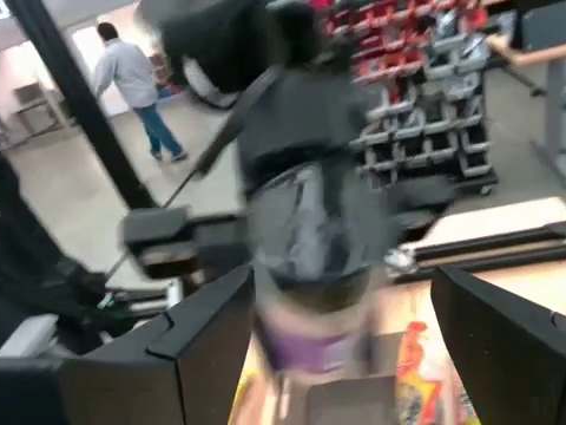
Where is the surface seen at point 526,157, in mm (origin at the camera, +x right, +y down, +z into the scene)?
(1617, -364, 2426)

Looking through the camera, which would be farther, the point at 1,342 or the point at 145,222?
the point at 1,342

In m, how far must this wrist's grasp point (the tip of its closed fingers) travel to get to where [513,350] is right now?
0.048

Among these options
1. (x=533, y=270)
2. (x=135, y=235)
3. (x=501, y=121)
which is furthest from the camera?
(x=501, y=121)

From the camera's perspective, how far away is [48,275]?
0.794m

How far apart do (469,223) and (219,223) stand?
26.86 inches

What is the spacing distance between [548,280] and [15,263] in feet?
4.150

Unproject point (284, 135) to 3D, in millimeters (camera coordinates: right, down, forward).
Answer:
(1, -33, 162)

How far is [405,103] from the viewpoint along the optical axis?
6.813ft

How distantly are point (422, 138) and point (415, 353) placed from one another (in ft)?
6.460

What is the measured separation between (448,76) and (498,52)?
306 mm

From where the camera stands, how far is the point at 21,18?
0.528m

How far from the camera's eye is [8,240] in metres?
1.094

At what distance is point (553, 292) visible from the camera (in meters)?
0.560

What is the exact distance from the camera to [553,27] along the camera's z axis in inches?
68.57

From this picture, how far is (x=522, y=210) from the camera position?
0.730 meters

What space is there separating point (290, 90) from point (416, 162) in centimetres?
221.3

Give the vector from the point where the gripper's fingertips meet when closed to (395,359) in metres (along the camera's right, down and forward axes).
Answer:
(0.143, 0.189, 0.422)

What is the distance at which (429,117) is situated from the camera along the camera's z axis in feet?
6.924

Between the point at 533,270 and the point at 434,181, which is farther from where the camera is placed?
the point at 533,270

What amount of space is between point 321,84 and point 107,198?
4.364 meters

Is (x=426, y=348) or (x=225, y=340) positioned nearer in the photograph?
(x=225, y=340)

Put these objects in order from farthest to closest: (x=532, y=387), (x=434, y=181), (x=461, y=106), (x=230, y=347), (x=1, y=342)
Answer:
(x=461, y=106) → (x=1, y=342) → (x=434, y=181) → (x=230, y=347) → (x=532, y=387)

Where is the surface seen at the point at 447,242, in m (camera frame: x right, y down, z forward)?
(0.313, 0.057, 0.704)

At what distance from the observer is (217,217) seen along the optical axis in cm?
20.2

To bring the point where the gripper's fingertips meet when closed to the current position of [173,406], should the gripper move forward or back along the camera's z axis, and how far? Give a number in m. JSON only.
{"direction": "back", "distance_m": 0.050}

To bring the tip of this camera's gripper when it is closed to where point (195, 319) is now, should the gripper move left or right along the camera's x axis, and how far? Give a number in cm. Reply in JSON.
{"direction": "left", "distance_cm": 3.3}
